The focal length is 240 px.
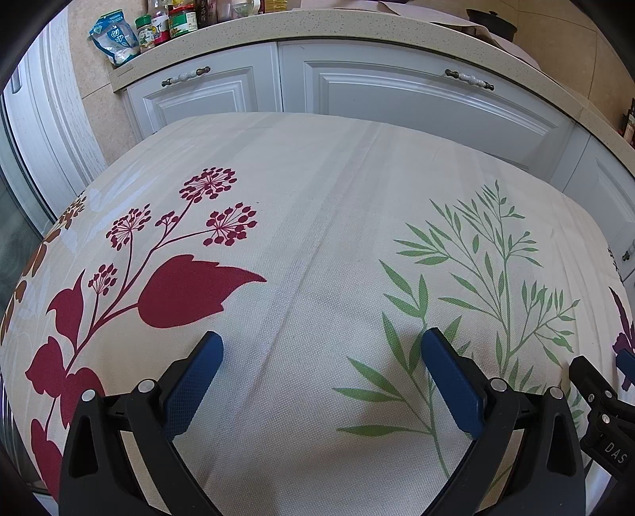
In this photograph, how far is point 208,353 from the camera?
92 millimetres

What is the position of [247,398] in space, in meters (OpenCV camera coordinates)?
(-0.033, 0.059, 0.094)

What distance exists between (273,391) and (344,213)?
118 millimetres

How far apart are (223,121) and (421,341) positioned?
1.207 ft

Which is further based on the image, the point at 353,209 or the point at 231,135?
the point at 231,135

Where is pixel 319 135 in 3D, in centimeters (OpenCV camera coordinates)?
(-0.2, -14.3, 24.1)

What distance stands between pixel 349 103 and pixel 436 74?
19.9 centimetres

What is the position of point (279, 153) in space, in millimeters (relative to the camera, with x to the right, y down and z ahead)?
(-40, -111, 218)

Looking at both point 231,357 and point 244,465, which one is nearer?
point 244,465

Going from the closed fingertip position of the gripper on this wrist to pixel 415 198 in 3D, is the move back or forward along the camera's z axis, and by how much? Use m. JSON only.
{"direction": "forward", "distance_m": 0.043}

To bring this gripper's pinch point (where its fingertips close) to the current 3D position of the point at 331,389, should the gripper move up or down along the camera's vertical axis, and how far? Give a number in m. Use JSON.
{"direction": "down", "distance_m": 0.019}

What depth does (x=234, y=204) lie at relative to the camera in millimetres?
172

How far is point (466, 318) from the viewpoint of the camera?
0.374 feet

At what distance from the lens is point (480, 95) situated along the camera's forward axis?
345mm

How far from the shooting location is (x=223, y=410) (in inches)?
3.51

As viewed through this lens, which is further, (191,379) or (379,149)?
(379,149)

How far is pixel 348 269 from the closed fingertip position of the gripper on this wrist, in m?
0.036

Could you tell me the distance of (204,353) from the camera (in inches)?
3.54

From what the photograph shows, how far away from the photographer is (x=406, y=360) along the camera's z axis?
103 mm

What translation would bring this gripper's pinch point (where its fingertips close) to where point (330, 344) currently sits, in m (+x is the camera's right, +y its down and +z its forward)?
(0.004, 0.002, -0.021)

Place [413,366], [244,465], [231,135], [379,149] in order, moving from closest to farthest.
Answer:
1. [244,465]
2. [413,366]
3. [379,149]
4. [231,135]

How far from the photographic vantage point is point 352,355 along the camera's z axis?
10.6 cm

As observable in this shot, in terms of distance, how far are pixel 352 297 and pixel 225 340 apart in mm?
68

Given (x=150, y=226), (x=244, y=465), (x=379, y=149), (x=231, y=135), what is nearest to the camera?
(x=244, y=465)

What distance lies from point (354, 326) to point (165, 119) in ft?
2.013

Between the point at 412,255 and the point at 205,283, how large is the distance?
4.85 inches

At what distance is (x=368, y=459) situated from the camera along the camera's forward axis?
0.077 meters
